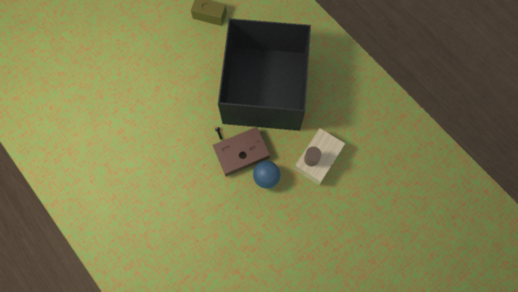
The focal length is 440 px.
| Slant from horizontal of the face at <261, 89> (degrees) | 0 |
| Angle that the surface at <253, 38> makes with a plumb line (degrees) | 0 |
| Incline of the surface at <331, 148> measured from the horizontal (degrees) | 0 |
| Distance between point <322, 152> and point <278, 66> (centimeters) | 23.3 |
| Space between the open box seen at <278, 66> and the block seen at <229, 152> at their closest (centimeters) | 0.8 |
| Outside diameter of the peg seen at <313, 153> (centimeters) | 3.1 |
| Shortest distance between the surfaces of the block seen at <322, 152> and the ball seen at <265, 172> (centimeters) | 3.3 |
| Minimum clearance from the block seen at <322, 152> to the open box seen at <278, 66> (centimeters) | 3.5 |
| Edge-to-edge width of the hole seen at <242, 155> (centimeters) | 1.7 |
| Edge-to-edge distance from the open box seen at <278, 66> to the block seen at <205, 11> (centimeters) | 5.9 |
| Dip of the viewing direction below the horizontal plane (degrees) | 73 |
